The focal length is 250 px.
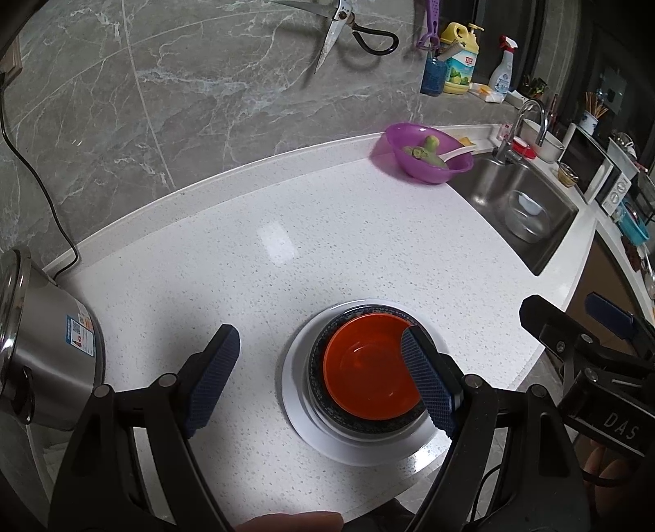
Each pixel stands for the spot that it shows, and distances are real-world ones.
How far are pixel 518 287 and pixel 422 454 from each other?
366mm

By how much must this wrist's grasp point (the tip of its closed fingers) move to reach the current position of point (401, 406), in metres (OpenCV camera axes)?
(0.080, 0.104, 0.078)

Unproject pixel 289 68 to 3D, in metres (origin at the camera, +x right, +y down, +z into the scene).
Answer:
(-0.052, -0.337, 0.337)

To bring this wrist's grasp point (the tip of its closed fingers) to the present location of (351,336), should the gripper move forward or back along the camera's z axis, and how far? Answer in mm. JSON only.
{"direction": "forward", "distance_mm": 126}

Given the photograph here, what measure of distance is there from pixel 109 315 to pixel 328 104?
0.57 meters

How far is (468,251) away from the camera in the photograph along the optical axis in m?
0.43

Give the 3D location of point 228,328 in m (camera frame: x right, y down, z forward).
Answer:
(-0.041, 0.029, 0.105)

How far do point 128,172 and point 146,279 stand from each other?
0.633ft

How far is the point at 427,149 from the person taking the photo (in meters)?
0.55

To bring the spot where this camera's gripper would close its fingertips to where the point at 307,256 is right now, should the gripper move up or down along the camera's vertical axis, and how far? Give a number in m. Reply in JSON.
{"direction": "up", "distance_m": 0.047}

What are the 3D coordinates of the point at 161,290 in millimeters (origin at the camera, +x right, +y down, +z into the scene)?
(-264, 44, 360)

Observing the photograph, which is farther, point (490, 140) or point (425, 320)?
point (490, 140)

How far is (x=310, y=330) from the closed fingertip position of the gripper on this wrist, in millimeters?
207

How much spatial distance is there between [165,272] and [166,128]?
9.64 inches

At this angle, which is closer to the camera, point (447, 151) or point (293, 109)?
point (293, 109)

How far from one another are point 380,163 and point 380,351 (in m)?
0.47

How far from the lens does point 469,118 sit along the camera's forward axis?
0.67m

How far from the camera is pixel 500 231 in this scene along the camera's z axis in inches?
30.23

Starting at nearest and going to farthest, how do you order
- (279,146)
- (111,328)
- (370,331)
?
(370,331) → (111,328) → (279,146)

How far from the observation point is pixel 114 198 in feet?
1.10

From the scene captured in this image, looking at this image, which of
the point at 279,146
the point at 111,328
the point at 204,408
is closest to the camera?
the point at 204,408

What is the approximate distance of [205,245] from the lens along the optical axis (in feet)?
1.36

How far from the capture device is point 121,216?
370 mm

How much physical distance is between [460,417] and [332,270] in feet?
1.11

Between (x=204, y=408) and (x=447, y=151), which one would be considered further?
(x=447, y=151)

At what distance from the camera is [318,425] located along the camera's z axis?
0.26m

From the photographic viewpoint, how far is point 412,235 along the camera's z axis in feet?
1.47
